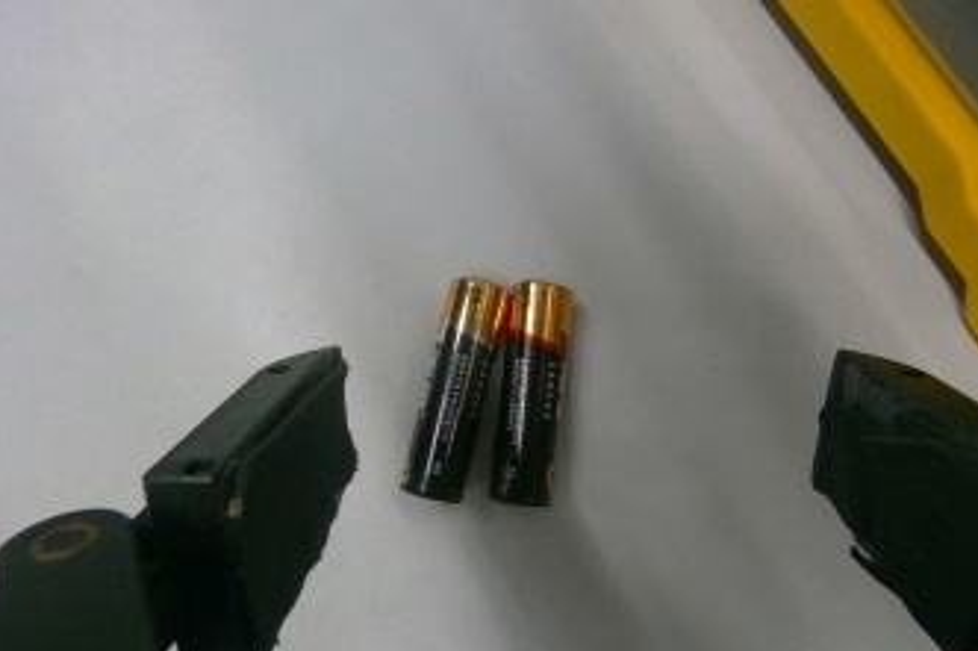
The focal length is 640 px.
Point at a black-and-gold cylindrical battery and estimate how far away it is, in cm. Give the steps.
Pixel: (446, 425)
Edge pixels: (430, 495), (485, 281)
Size in the image = √((485 - 430)² + (495 - 281)²) = 221 px
Actual size ≈ 4.8 cm
Depth = focal length × actual size / size in the image = 640 × 4.8 / 221 = 13.9 cm
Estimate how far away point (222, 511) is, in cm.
6.4
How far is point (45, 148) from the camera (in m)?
0.16
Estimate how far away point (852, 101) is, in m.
0.17
